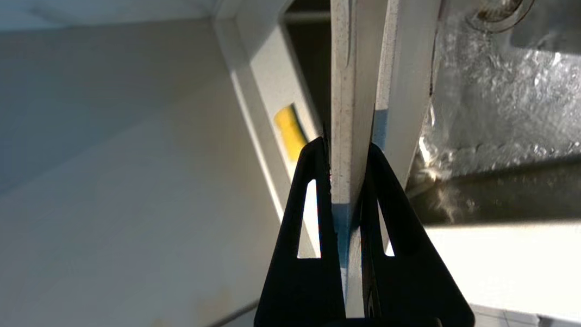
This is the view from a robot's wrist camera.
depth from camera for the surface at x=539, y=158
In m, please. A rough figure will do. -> 0.51
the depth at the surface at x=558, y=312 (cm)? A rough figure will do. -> 33
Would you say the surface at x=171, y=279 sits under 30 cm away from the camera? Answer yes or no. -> no
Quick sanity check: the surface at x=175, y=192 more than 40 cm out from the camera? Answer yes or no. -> yes
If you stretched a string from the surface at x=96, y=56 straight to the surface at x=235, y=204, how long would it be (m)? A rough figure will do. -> 0.37
